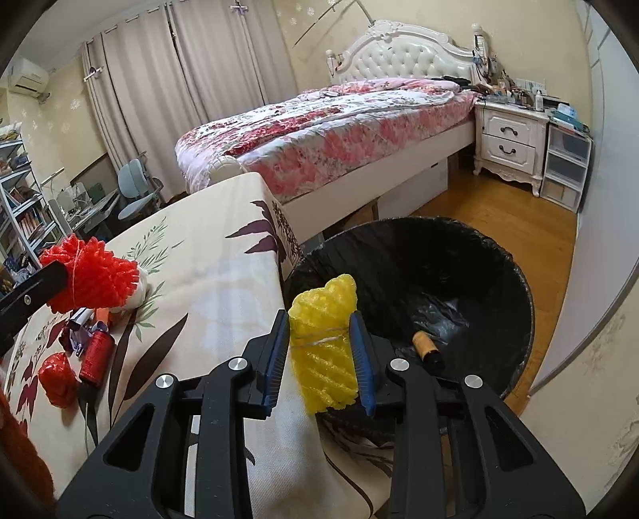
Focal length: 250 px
The spot at (474, 360) is at a depth of 20.7cm.
In this image, the depth of the spot at (185, 137) is roughly 159.7cm.
Out of the spot at (308, 61) and the spot at (472, 294), closest to the camera is the spot at (472, 294).
The spot at (490, 322) appears at a camera distance of 22.7cm.
Along the camera's viewing axis, the spot at (372, 265) is 33.2cm out.
From the viewpoint of this photo, the spot at (218, 206) is 33.0cm away.
The estimated distance from the spot at (472, 294) to the spot at (308, 61) is 353.2cm.
